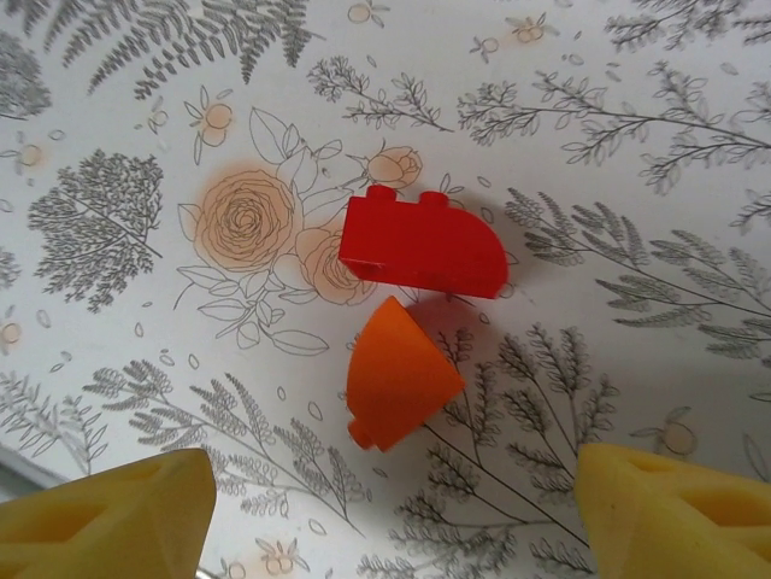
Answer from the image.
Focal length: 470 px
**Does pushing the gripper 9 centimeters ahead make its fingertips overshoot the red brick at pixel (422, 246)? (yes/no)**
yes

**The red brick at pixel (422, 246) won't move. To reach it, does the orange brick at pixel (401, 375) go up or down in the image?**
up

